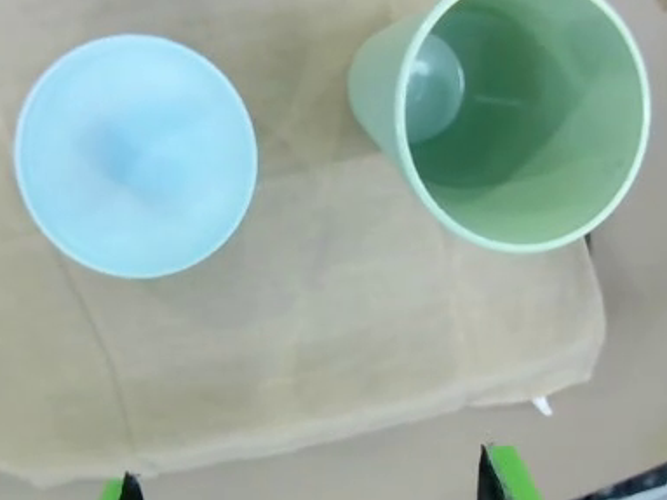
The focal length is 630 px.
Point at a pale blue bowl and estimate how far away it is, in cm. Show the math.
Pixel: (136, 150)
Edge pixels: (135, 35), (135, 277)
Apparent span = 277 − 35 = 242 px
Real span ≈ 11.7 cm
Depth = focal length × real span / apparent span = 630 × 11.7 / 242 = 30.5 cm
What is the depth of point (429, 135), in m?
0.315
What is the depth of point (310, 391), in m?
0.382
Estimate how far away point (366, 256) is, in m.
0.362
